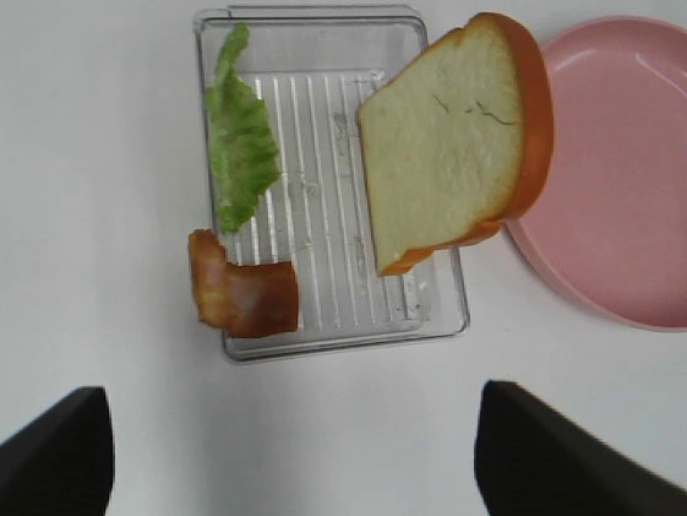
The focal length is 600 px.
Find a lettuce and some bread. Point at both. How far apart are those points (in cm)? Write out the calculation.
Lettuce: pixel (241, 146), depth ≈ 36.6 cm
Bread: pixel (457, 135), depth ≈ 29.1 cm
Offset in the image plane ≈ 11.0 cm
Depth offset = 36.6 - 29.1 = 7.5 cm
Total distance = √(offset in the image plane² + depth offset²) = √(11.0² + 7.5²) = 13.3 cm
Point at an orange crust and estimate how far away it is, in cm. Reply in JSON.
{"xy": [524, 49], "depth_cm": 25.9}
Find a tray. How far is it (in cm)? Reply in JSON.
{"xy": [312, 60], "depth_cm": 38.3}
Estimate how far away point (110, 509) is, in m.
0.319
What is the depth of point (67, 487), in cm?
9.8
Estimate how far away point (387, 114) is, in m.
0.351
